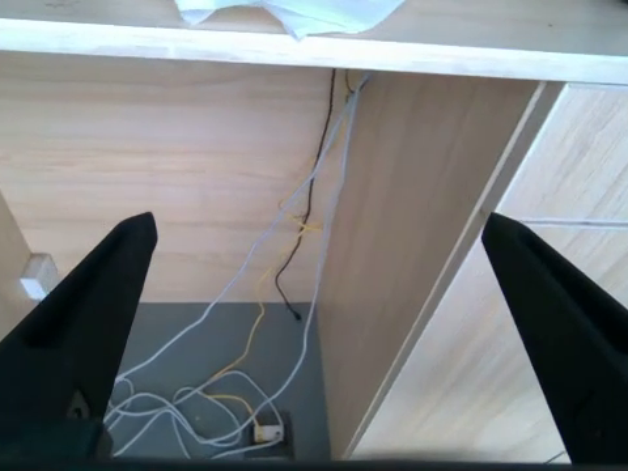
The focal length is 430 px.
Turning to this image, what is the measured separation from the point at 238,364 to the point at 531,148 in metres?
0.889

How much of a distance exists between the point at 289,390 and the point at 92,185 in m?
0.653

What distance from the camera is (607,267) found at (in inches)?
20.10

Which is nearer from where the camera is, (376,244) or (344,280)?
(376,244)

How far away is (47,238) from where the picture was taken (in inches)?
37.93

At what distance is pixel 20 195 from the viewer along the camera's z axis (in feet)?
2.850

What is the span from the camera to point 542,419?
0.737 meters

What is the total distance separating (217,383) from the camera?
102.5 centimetres

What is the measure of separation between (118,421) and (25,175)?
0.583m

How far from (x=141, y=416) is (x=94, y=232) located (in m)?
0.442

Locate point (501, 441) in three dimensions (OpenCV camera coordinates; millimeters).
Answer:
(342, 379, 799)

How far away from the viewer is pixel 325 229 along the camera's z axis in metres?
0.998

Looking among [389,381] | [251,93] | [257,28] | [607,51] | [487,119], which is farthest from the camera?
[251,93]

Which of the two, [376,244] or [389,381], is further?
[376,244]

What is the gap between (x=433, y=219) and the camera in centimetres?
48.2

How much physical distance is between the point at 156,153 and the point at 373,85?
1.423ft

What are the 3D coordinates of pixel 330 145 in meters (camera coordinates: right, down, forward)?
(0.028, -0.169, 0.830)

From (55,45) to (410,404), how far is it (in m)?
0.618

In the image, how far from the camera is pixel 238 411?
0.993 meters

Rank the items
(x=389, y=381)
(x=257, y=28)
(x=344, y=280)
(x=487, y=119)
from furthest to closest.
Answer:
1. (x=344, y=280)
2. (x=389, y=381)
3. (x=487, y=119)
4. (x=257, y=28)

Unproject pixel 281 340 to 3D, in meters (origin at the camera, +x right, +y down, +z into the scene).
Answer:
(-0.088, 0.276, 1.109)

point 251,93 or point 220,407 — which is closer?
point 251,93

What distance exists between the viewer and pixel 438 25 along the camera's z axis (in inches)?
11.51
